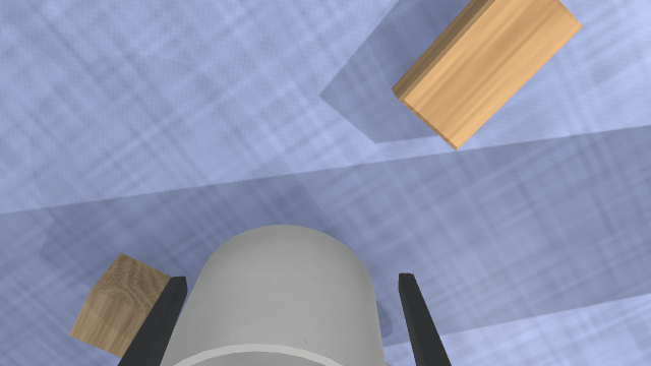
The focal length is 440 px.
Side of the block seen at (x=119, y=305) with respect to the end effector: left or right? The block seen at (x=119, y=305)? left.
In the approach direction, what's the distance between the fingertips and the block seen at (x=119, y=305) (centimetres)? 2.8 centimetres ahead.
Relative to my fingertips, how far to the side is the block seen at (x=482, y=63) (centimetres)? Maybe 6.6 centimetres right.
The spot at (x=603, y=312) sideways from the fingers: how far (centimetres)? It's 15.1 centimetres right.
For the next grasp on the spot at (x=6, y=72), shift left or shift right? That's left.
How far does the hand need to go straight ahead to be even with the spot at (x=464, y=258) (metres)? 0.053 metres along the approach axis.
